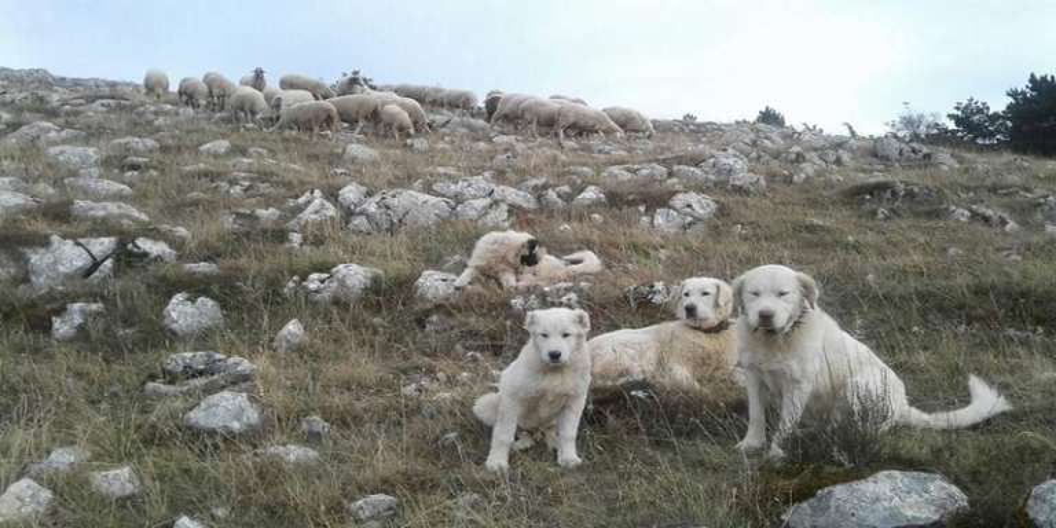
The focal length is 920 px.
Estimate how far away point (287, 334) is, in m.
8.141
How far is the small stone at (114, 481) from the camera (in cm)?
517.2
